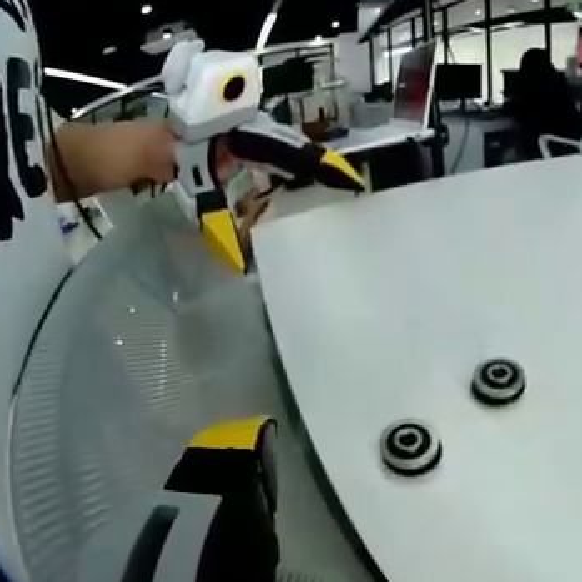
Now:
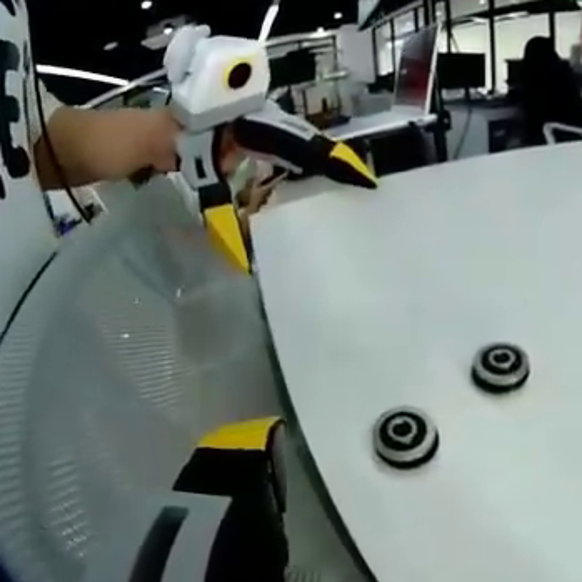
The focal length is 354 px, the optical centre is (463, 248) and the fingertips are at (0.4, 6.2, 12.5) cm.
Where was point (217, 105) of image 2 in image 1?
[213, 117]
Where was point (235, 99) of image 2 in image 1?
[230, 110]
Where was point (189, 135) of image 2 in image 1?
[186, 145]
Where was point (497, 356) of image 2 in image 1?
[495, 371]
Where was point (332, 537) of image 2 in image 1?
[340, 544]
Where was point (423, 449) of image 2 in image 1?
[427, 457]
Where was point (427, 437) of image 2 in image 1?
[431, 447]
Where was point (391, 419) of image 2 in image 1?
[397, 430]
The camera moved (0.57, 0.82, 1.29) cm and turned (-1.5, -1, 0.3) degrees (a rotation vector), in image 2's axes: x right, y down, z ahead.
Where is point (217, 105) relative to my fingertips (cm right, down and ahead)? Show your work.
Match in image 1: (213, 117)
Lens distortion: too large to triangulate
Estimated depth ≈ 19.2 cm
Right of the camera ≈ -17.6 cm
Down from the camera ≈ -10.2 cm
Offset = (right, down, depth) - fingertips = (-17.6, -10.2, 19.2) - (0.4, 6.2, 12.5) = (-18.0, -16.4, 6.7) cm
Between the fingers? no
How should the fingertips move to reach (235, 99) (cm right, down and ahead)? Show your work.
Match in image 1: (230, 110)
Lens distortion: too large to triangulate
Estimated depth ≈ 20.4 cm
Right of the camera ≈ -16.8 cm
Down from the camera ≈ -11.0 cm
Offset = (right, down, depth) - fingertips = (-16.8, -11.0, 20.4) - (0.4, 6.2, 12.5) = (-17.2, -17.2, 7.9) cm
Between the fingers? no
